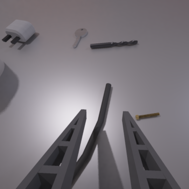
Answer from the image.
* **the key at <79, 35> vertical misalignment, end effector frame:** Up by 6cm.
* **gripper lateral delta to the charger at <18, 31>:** Left by 14cm.
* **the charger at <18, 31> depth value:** 21cm.
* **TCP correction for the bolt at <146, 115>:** Right by 4cm; down by 1cm.
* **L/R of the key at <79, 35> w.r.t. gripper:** Left.
